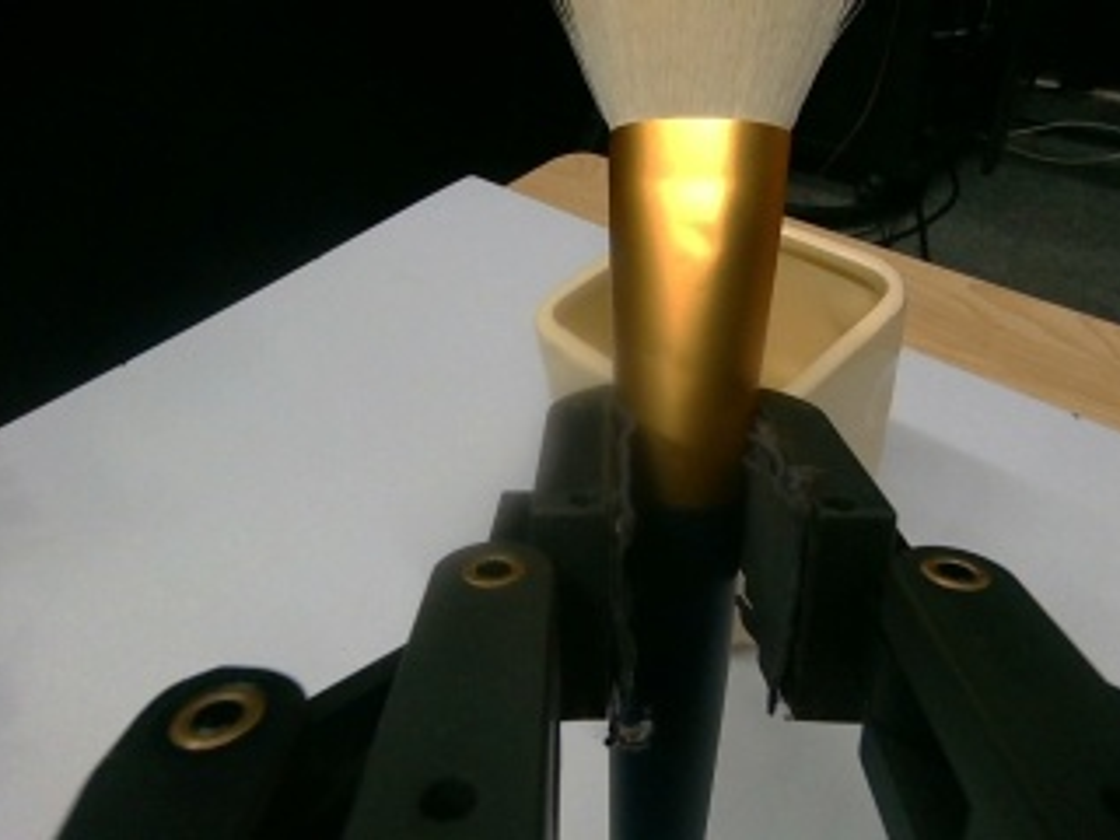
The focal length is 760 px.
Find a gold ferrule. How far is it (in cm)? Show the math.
Position in the image: (694, 166)
Endpoints: (700, 120), (700, 505)
Size in the image = 505 - 120 = 385 px
Actual size ≈ 4.4 cm
Depth = focal length * actual size / size in the image = 760 * 4.4 / 385 = 8.7 cm
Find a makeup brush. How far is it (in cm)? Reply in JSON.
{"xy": [701, 68], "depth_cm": 7.8}
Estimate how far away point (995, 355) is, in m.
0.369
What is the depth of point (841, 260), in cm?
21.8
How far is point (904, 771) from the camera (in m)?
0.068
